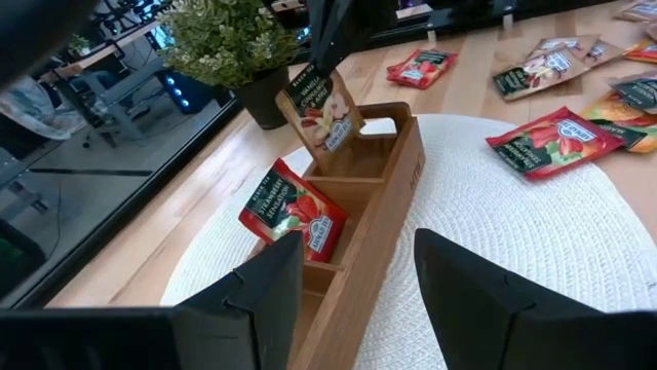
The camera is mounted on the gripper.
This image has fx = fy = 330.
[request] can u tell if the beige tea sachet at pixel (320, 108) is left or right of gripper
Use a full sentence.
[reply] In the photo, the beige tea sachet at pixel (320, 108) is found to the left of the gripper.
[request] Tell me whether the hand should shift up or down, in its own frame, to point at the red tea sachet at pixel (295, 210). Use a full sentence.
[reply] In gripper coordinates, the vertical direction toward the red tea sachet at pixel (295, 210) is down.
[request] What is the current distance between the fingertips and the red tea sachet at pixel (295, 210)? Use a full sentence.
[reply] Right now, the red tea sachet at pixel (295, 210) is 144 mm from the gripper tips.
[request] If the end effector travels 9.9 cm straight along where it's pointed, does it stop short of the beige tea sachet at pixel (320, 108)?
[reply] yes
